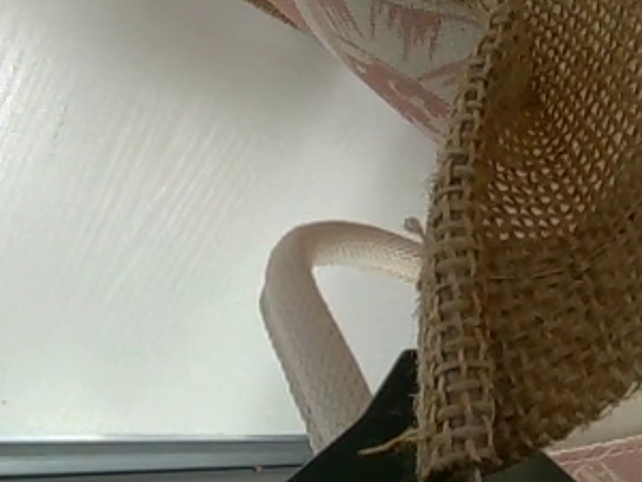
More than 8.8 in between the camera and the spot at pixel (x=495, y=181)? nope
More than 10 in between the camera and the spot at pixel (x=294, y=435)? yep
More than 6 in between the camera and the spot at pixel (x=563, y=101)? nope
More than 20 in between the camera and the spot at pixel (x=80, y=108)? nope
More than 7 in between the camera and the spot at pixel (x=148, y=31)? yep
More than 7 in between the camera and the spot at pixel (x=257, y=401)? yep
